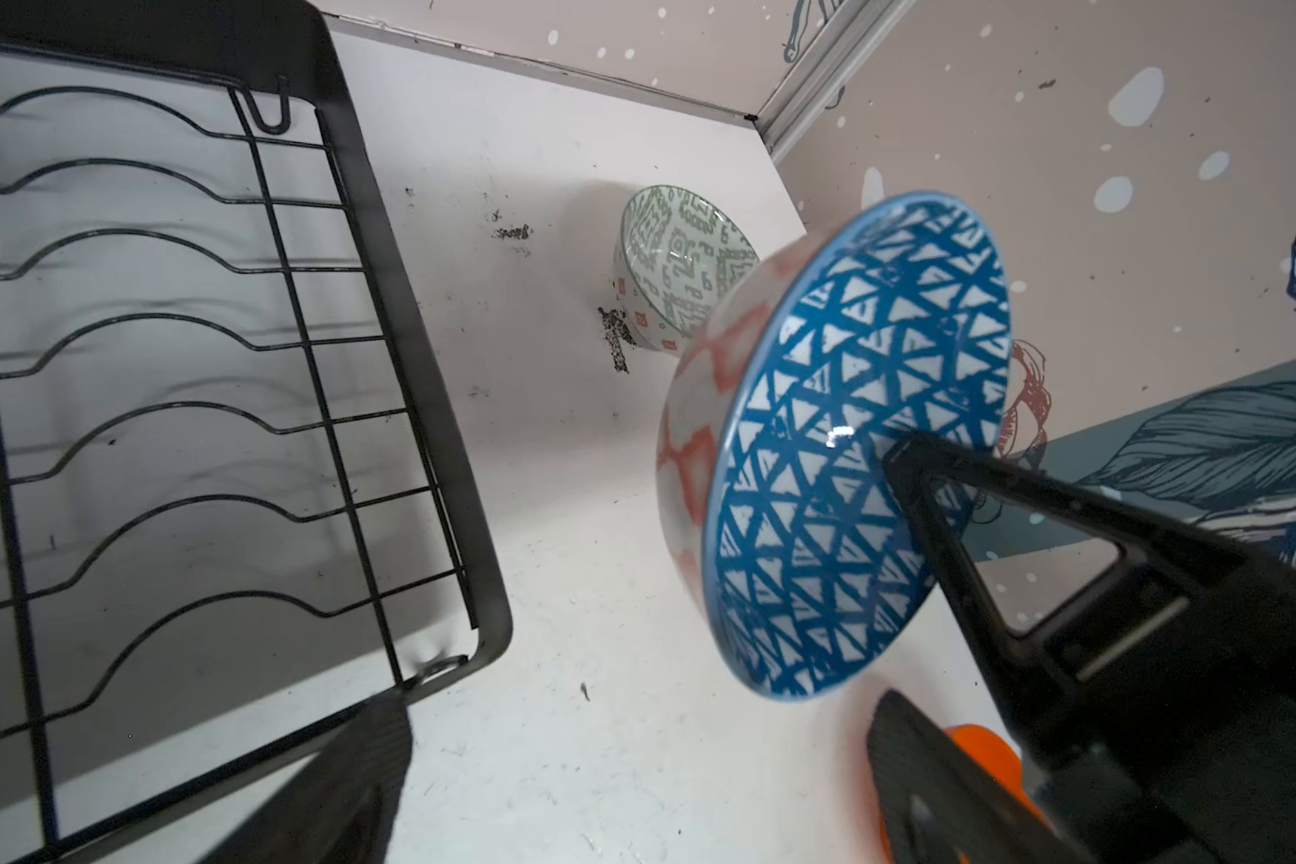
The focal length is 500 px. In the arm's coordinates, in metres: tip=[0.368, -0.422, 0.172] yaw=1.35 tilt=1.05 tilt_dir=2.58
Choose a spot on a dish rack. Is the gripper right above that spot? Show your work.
Dish rack: at (207, 524)
Where the gripper would land: (448, 717)
Offset right in the image ≈ -0.102 m
Offset up in the image ≈ 0.062 m
Image right, in the arm's axes = (cos(yaw), sin(yaw)) = (cos(1.35), sin(1.35)) = (0.219, 0.976)
Image up, in the arm's axes = (-sin(yaw), cos(yaw)) = (-0.976, 0.219)
Move = offset right * image right + offset up * image up = -0.102 * (0.219, 0.976) + 0.062 * (-0.976, 0.219) = (-0.083, -0.086) m
Goal = tip + move = (0.368, -0.422) + (-0.083, -0.086) = (0.285, -0.508) m
Length of the move = sqrt((-0.083)^2 + (-0.086)^2) = 0.120 m
Lined up (within 0.02 m)? 0.120 >= 0.02, so no
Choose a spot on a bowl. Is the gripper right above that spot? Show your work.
Bowl: at (854, 349)
Where the gripper would land: (448, 717)
Offset right in the image ≈ 0.074 m
Offset up in the image ≈ 0.096 m
Image right, in the arm's axes = (cos(yaw), sin(yaw)) = (cos(1.35), sin(1.35)) = (0.219, 0.976)
Image up, in the arm's axes = (-sin(yaw), cos(yaw)) = (-0.976, 0.219)
Move = offset right * image right + offset up * image up = 0.074 * (0.219, 0.976) + 0.096 * (-0.976, 0.219) = (-0.077, 0.093) m
Goal = tip + move = (0.368, -0.422) + (-0.077, 0.093) = (0.291, -0.329) m
Length of the move = sqrt((-0.077)^2 + 0.093^2) = 0.121 m
Lined up (within 0.02 m)? 0.121 >= 0.02, so no
